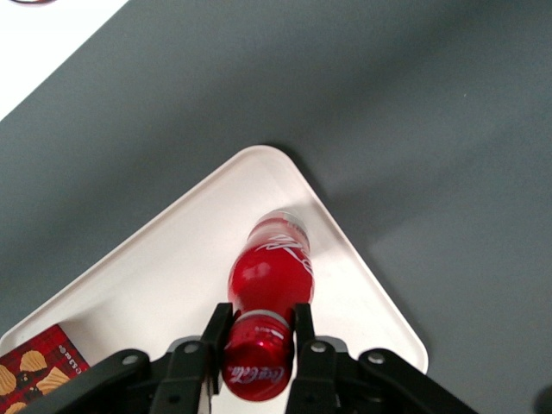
Input: Depth order question: does point (117, 116) come after the bottle going away from the camera? If it isn't there, say 'N/A'.
Output: Yes.
Input: How far is point (150, 134) from where the picture was taken? I need it in meters. Reply in plain English.
Output: Depth: 0.297 metres.
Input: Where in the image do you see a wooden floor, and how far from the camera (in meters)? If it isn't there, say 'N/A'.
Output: N/A
Input: How far off is the tray floor at (173, 276) from whoever took this picture? I need it in meters. Reply in plain English. If it isn't there, say 'N/A'.
Output: Estimated at 0.312 metres.
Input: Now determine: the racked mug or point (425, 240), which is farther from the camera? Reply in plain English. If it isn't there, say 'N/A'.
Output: N/A
